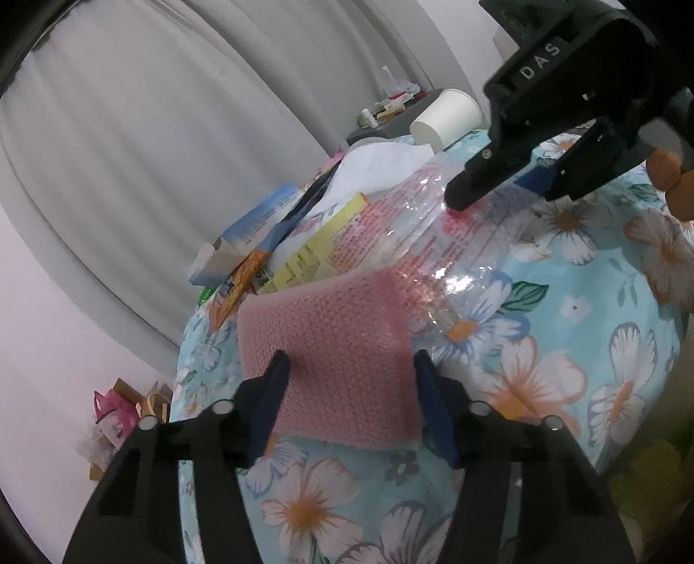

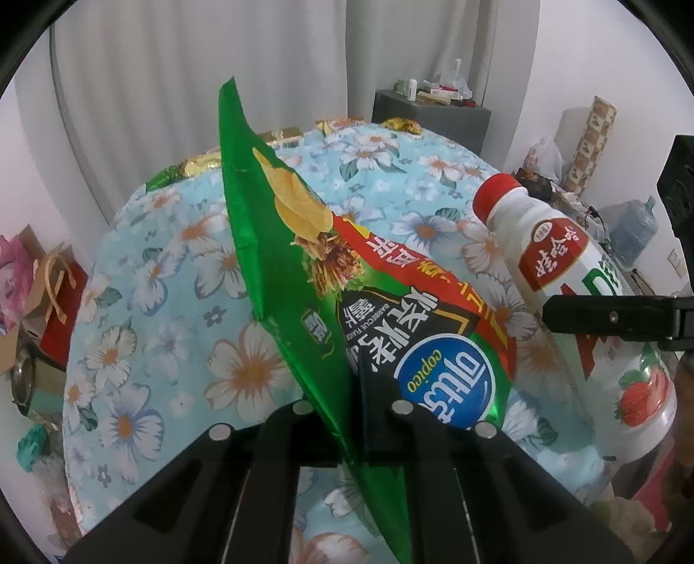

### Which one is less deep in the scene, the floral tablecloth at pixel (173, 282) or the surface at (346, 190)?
The floral tablecloth at pixel (173, 282).

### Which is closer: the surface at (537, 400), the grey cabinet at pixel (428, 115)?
The surface at (537, 400).

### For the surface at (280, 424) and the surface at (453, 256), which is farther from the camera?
The surface at (453, 256).

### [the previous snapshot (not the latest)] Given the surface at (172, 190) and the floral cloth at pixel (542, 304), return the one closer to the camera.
The floral cloth at pixel (542, 304).

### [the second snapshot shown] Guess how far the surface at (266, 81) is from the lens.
767 mm.

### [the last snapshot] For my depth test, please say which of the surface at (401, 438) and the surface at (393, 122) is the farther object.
The surface at (393, 122).

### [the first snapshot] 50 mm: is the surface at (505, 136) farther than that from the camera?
Yep.

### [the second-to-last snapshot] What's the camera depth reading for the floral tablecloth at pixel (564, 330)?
88 mm.

